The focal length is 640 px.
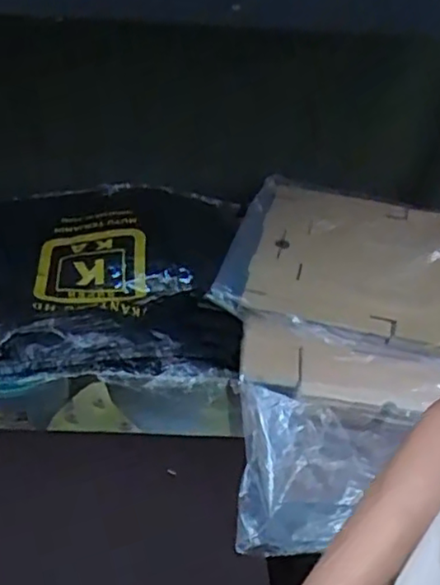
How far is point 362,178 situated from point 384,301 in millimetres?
257

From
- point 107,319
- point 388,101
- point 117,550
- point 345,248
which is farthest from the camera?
point 388,101

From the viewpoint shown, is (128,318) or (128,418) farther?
(128,418)

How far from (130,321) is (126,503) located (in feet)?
0.74

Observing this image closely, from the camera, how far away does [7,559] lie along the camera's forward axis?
2.215 ft

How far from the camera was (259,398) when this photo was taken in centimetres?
75.1

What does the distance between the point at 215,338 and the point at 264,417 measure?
0.12 meters

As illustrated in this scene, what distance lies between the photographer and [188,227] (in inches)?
37.76

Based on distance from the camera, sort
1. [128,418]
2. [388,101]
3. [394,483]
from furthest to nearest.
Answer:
[128,418] → [388,101] → [394,483]

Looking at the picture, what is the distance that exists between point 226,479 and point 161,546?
0.11 metres

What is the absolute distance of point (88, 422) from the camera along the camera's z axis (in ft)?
3.69

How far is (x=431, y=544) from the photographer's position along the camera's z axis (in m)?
0.39

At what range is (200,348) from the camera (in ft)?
2.61

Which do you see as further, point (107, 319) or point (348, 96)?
point (348, 96)

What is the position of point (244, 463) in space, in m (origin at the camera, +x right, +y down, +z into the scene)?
(0.031, 0.216, 0.794)

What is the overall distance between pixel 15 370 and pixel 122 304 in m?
0.16

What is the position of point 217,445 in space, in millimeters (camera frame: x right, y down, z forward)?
(-3, 197, 809)

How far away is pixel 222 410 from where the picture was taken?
47.88 inches

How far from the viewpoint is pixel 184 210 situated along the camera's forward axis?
97.4 cm

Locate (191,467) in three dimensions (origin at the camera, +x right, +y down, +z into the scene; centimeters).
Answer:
(-3.6, 22.0, 78.3)

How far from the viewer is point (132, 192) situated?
3.084 ft

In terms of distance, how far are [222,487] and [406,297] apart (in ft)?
1.11

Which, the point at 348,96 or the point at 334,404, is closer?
the point at 334,404
